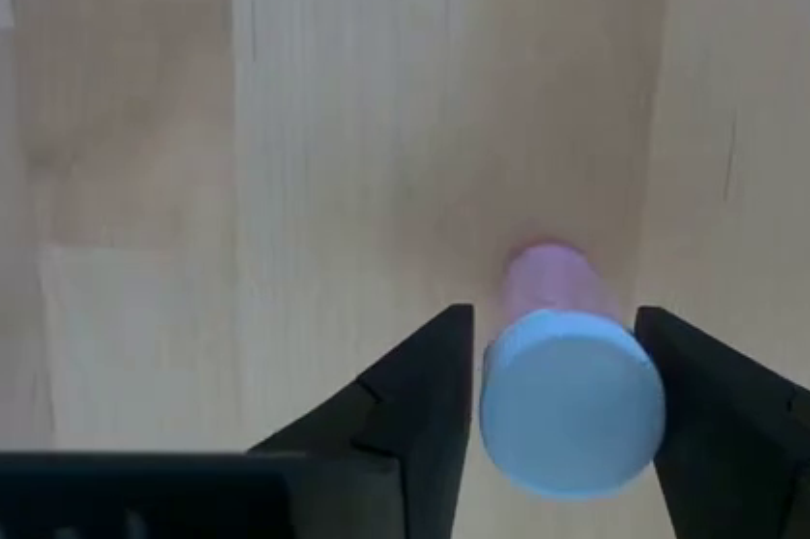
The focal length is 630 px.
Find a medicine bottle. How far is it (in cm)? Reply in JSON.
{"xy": [573, 402], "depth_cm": 8.2}
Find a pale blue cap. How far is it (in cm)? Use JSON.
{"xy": [499, 418], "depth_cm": 8.2}
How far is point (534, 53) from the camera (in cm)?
13.6
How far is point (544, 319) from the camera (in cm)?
8.5
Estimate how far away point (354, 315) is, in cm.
14.9
